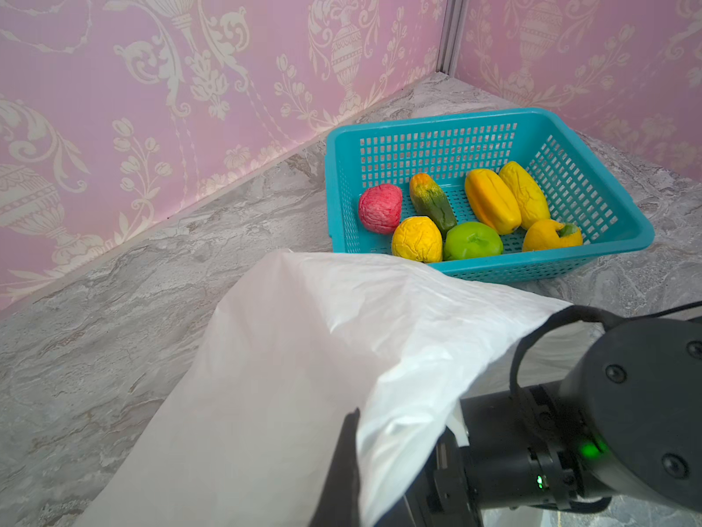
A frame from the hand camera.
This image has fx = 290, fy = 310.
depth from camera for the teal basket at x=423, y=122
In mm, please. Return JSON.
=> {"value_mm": 444}
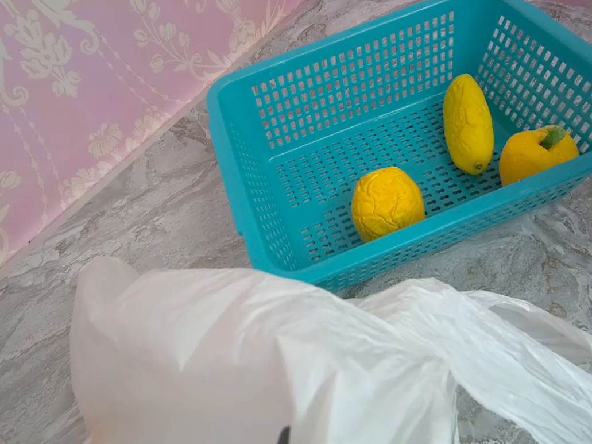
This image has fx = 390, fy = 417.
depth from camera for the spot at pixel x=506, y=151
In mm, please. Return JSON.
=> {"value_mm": 374}
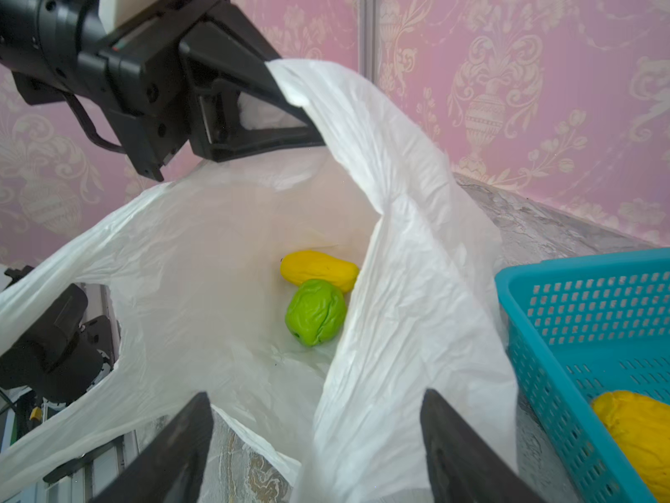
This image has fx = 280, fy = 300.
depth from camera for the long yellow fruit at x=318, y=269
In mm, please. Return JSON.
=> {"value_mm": 410}
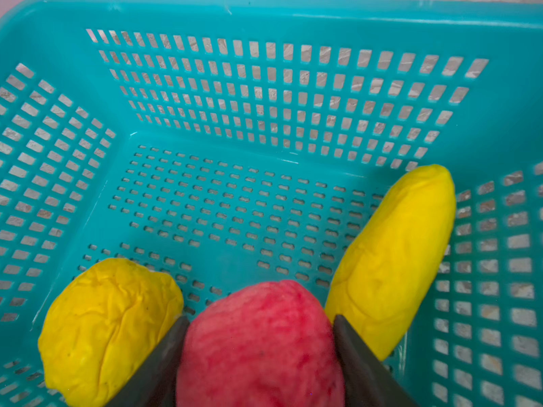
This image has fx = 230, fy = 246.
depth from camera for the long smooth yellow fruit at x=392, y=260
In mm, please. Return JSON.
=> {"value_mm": 127}
